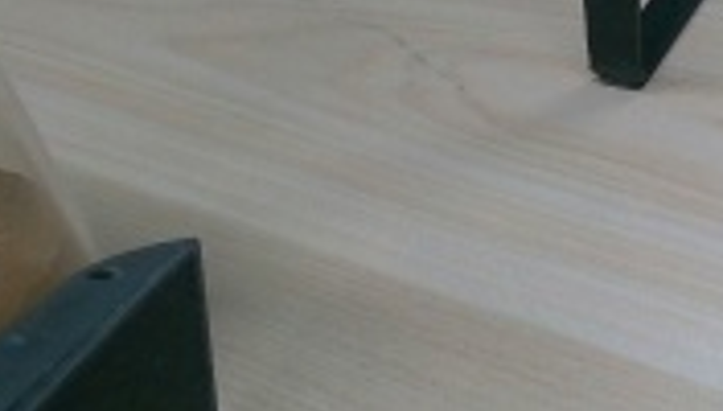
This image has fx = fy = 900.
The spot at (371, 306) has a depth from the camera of sixteen centimetres.
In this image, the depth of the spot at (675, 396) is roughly thirteen centimetres.
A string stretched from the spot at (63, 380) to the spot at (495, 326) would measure nine centimetres.
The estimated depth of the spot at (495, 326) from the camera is fifteen centimetres.
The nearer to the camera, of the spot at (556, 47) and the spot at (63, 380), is the spot at (63, 380).
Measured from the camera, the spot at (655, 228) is sixteen centimetres away.
